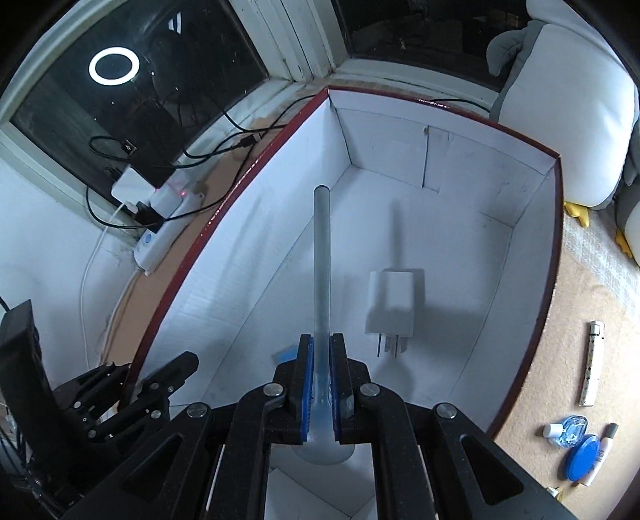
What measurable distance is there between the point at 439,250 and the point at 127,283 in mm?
410

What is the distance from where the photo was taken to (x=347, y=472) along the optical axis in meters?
0.154

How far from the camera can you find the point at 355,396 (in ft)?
0.245

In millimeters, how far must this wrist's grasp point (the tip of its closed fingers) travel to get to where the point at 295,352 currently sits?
76

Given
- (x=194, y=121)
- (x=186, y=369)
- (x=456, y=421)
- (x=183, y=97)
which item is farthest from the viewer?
(x=194, y=121)

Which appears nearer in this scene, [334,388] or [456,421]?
[456,421]

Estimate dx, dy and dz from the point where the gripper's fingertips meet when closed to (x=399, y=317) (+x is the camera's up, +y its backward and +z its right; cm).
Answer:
(0.9, -3.8, 5.5)

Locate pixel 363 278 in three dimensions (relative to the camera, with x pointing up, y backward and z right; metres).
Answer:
(-0.001, -0.206, 0.036)

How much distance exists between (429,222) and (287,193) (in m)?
0.128

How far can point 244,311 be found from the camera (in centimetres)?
21.0

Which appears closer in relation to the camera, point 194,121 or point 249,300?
point 249,300

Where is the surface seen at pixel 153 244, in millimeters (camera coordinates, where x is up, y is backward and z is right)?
(44, -272, -223)

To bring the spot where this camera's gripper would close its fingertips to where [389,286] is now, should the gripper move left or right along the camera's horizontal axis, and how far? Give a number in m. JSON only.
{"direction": "right", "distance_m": 0.049}

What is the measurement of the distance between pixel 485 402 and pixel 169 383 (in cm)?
19.7

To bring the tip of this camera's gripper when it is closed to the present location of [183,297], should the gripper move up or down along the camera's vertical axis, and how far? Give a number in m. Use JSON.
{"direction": "up", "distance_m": 0.024}

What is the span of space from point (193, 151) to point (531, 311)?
44.9 cm

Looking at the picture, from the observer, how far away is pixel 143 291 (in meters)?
0.287

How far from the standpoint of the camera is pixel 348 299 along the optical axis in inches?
8.00

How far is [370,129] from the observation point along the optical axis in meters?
0.182

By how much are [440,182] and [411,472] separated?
22.0 centimetres

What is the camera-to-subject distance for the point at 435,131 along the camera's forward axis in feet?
0.481

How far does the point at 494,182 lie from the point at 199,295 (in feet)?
0.791

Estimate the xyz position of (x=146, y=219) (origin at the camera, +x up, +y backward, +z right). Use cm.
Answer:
(7.5, -25.3, -22.3)

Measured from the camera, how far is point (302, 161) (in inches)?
7.30

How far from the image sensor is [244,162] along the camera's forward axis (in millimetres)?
306

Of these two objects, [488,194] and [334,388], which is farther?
[488,194]

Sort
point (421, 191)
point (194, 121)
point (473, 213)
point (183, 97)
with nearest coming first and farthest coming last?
point (473, 213) < point (421, 191) < point (183, 97) < point (194, 121)
